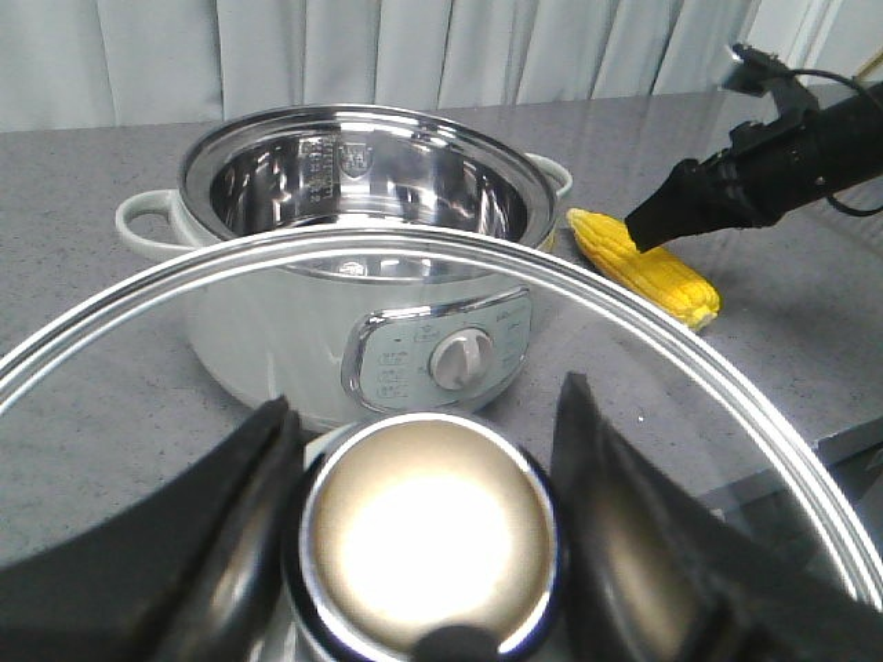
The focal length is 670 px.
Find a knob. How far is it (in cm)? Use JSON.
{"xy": [461, 359], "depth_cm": 36.9}
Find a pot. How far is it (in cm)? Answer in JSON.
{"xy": [406, 334], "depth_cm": 35.4}
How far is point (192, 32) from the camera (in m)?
0.734
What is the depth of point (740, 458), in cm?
45.5
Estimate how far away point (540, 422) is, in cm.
46.2
